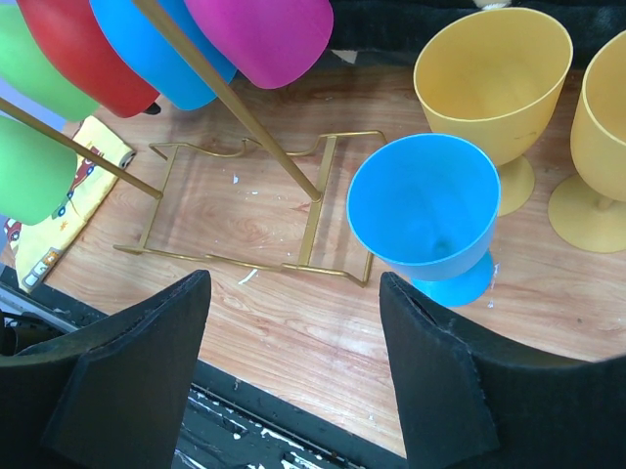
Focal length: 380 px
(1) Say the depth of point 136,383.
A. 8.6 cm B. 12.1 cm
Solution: A. 8.6 cm
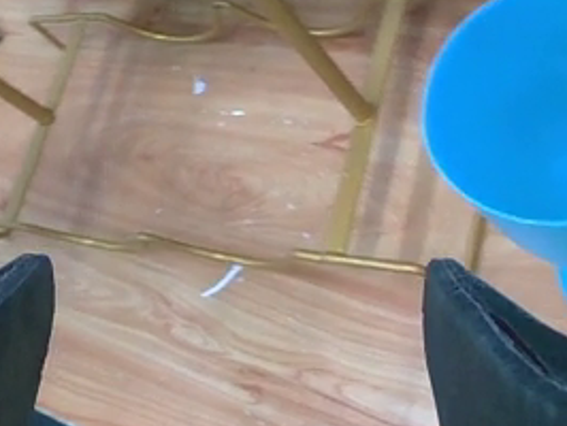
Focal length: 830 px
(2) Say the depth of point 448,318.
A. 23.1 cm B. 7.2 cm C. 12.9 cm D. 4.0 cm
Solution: C. 12.9 cm
